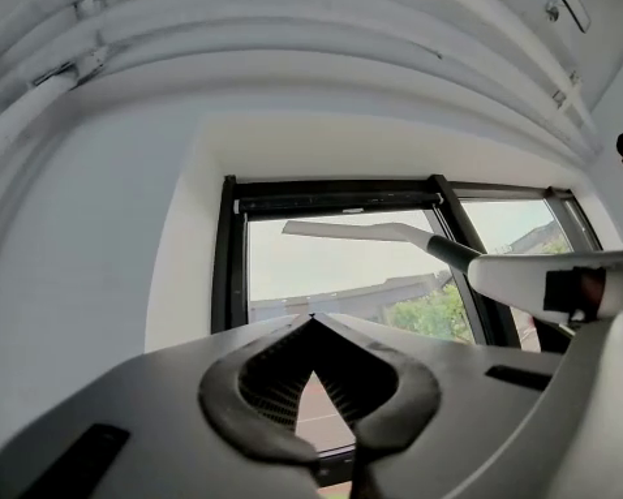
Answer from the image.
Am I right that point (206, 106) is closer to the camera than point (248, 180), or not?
Yes.
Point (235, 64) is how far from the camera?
~420 millimetres.
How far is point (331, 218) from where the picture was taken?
~707 millimetres.
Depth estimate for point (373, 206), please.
~695 millimetres.
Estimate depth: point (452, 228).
~711 millimetres.
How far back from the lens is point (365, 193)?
~714 millimetres.
